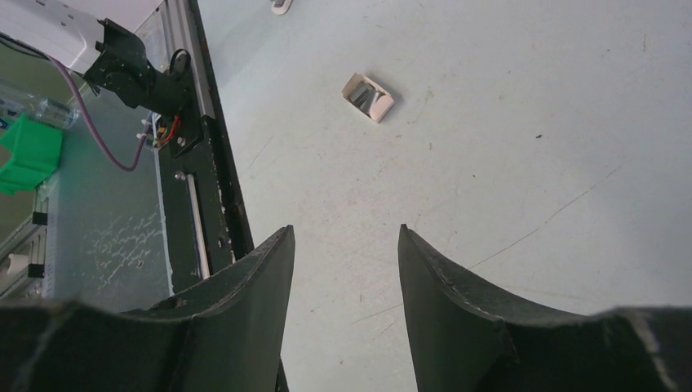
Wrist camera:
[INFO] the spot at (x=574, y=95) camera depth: 291 mm
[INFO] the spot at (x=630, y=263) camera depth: 246 mm
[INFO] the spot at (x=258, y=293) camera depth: 87 mm
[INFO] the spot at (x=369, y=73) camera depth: 408 mm
